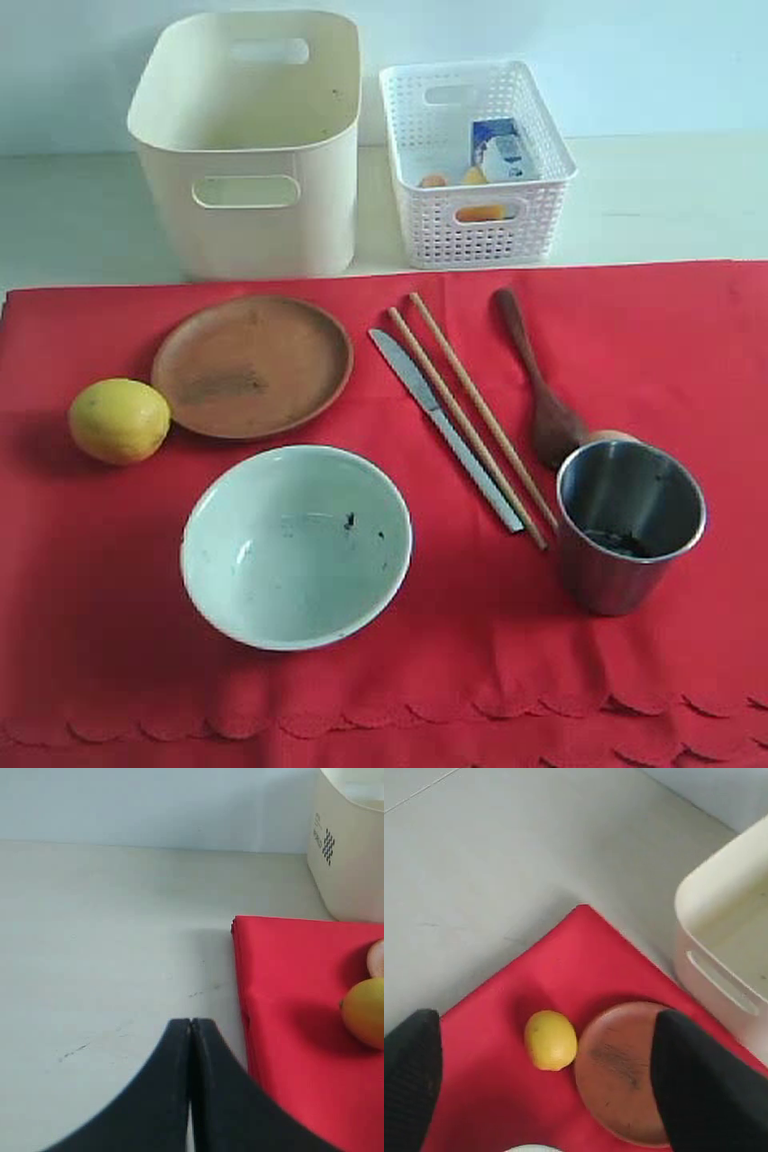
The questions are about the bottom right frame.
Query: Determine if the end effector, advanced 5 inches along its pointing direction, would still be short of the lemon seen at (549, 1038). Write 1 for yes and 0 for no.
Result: 1
